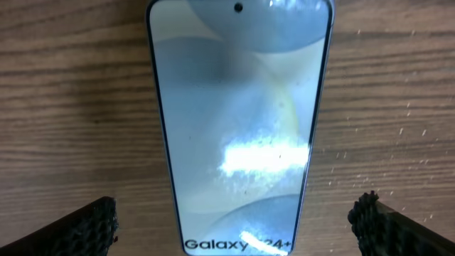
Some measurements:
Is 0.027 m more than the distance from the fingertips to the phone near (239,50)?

Nope.

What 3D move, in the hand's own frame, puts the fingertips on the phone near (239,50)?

0.005 m to the right, then 0.060 m up, then 0.027 m forward.

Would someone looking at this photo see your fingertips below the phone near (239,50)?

Yep.

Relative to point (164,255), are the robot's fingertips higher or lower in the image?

Higher.

